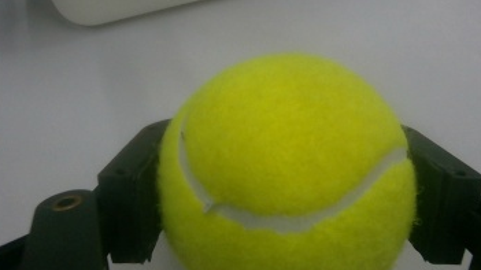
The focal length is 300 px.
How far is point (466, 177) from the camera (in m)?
0.07
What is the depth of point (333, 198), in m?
0.06
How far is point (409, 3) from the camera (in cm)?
22.1
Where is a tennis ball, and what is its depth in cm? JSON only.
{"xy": [287, 176], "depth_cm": 6.3}
